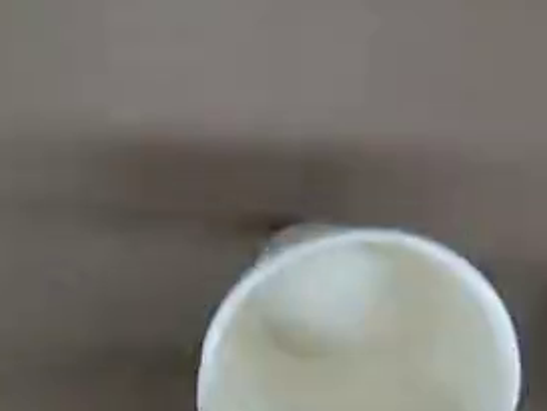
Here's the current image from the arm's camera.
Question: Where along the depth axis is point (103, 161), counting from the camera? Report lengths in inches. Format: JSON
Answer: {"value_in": 11.2}

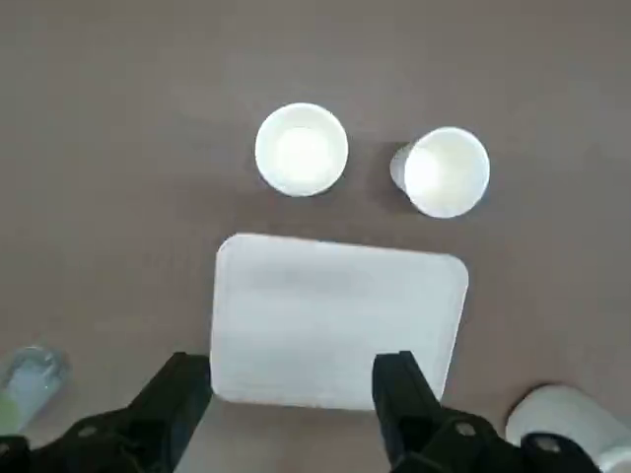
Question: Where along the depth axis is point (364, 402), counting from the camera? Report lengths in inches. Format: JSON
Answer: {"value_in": 19.9}

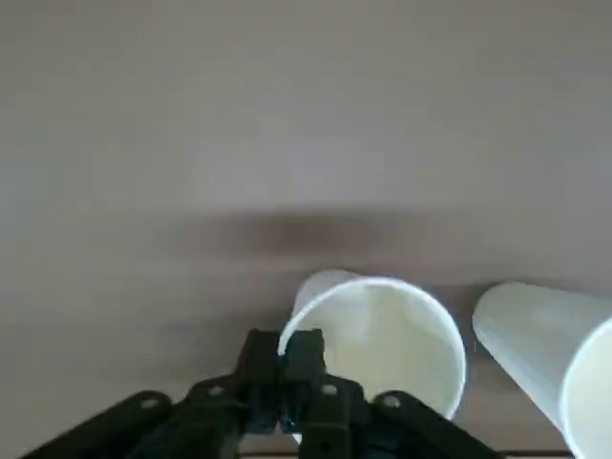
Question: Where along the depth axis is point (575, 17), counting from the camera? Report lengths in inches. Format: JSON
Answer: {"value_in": 9.5}

